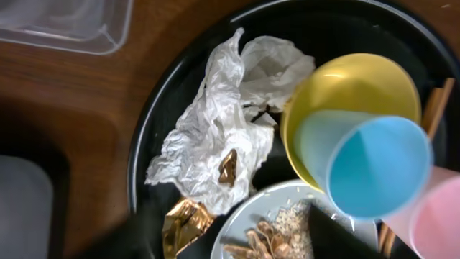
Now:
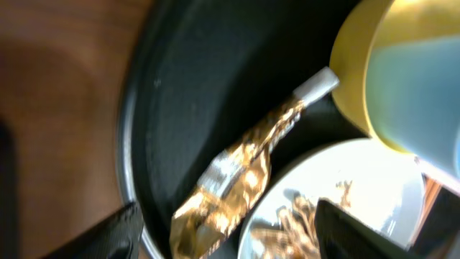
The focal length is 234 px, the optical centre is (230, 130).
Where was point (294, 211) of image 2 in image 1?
[259, 233]
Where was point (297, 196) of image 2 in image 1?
[261, 220]
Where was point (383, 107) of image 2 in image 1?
[305, 158]
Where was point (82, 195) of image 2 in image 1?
[105, 206]
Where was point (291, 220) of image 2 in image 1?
[257, 240]
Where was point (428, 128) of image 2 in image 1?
[320, 176]
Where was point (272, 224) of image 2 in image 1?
[242, 241]
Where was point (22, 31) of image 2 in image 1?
[81, 105]
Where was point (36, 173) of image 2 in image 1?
[79, 189]
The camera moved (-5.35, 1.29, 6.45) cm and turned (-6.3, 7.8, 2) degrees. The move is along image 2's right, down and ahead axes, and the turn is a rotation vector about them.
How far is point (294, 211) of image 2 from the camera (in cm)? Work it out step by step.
In image 1: (259, 233)
Lens distortion: small
Without the rotation = (259, 233) rotated by (6.3, -7.8, -2) degrees = (229, 202)
Shift in x = 229 - 294 = -65 px
Pixels from centre = 229 - 230 = -1 px
Depth = (focal length * move right - pixels from centre * move ahead) / shift = (234 * (-5.35) - (-1) * 6.45) / (-65) = (-1251.9 - (-6.45)) / (-65) = -1245.45 / (-65) = 19.2 cm
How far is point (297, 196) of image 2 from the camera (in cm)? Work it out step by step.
In image 1: (261, 220)
Lens distortion: small
Without the rotation = (261, 220) rotated by (6.3, -7.8, -2) degrees = (231, 190)
Shift in x = 231 - 297 = -66 px
Pixels from centre = 231 - 230 = 1 px
Depth = (focal length * move right - pixels from centre * move ahead) / shift = (234 * (-5.35) - 1 * 6.45) / (-66) = (-1251.9 - 6.45) / (-66) = -1258.35 / (-66) = 19.1 cm
